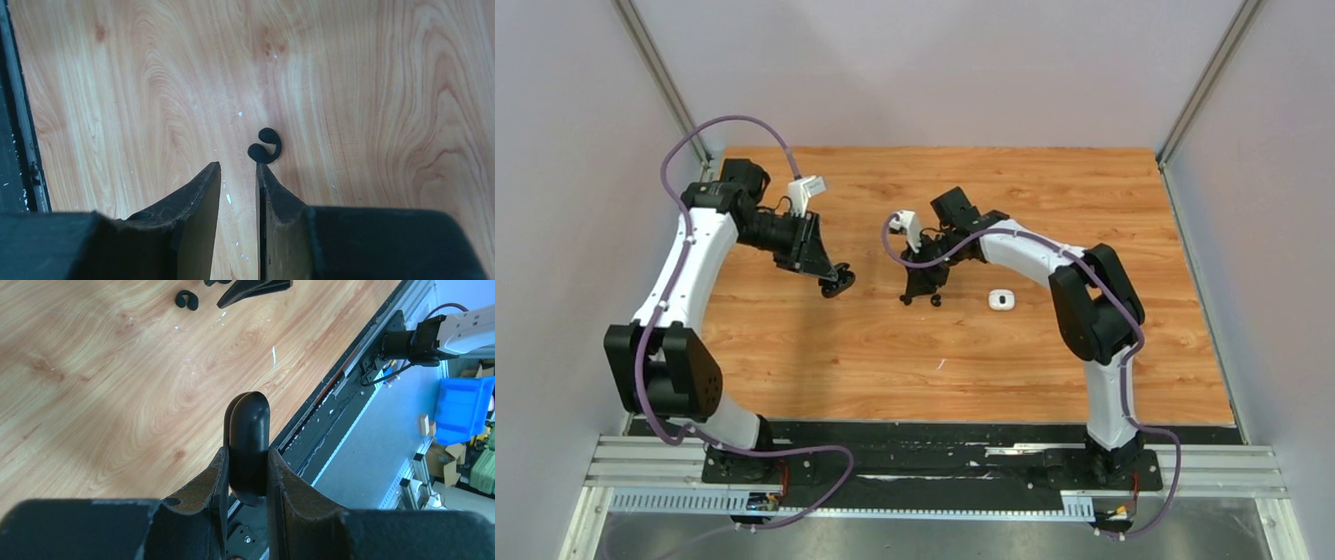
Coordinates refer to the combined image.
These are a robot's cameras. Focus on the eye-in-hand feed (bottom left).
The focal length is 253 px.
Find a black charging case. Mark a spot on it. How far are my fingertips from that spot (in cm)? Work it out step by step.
Where the fingertips would meet: pixel (249, 452), depth: about 14.9 cm
Black charging case: pixel (250, 421), depth: about 13.2 cm
Ahead = object depth - fingertip depth = 13.2 - 14.9 = -1.7 cm
Right of the fingertips: about 0.1 cm
Down from the fingertips: about -1.8 cm
Straight-line distance = sqrt(ahead^2 + right^2 + down^2) = sqrt((-1.7)^2 + 0.1^2 + (-1.8)^2) = 2.5 cm
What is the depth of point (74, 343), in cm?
24.8
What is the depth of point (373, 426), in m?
0.640
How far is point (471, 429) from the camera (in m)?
0.806
